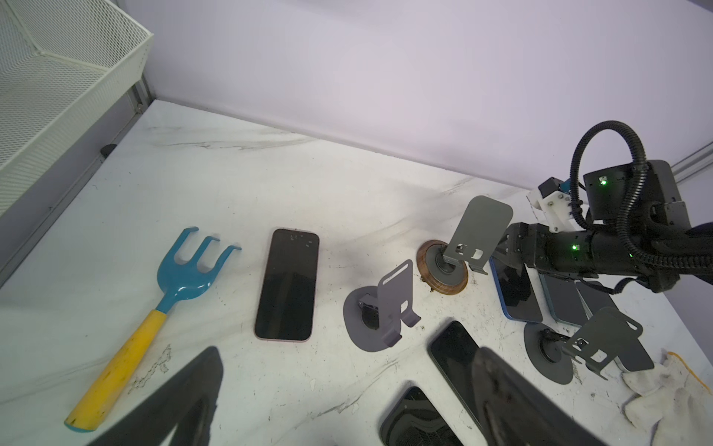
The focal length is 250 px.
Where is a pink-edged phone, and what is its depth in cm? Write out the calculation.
Pixel: (288, 283)
Endpoints: (281, 340), (293, 229)
Apparent span = sqrt((293 - 281)**2 + (340 - 229)**2) = 112 px
Real span ~ 14.5 cm
Distance from the camera = focal length * real span / apparent span = 250 * 14.5 / 112 = 32.4 cm
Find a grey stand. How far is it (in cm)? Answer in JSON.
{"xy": [479, 228], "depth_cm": 35.6}
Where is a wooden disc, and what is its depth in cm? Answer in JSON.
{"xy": [445, 291], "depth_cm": 40.3}
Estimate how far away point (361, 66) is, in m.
0.45
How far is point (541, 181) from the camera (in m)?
0.65
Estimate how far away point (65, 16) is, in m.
0.25
